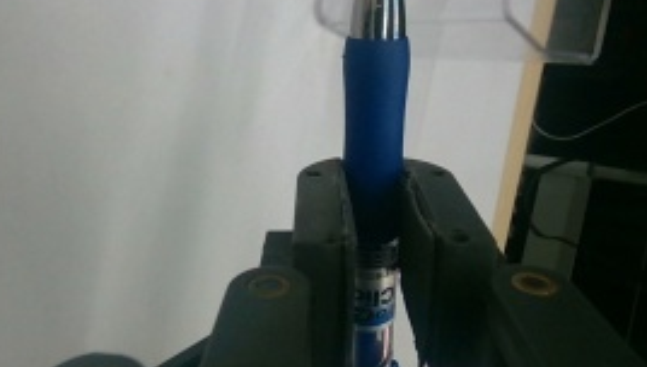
Between the surface at <515, 126> and the surface at <607, 150>, the lens is nearest to the surface at <515, 126>.
The surface at <566, 3> has a depth from the camera of two hundred seventeen millimetres.
The surface at <167, 105> is at a depth of one hundred eighty-three millimetres.
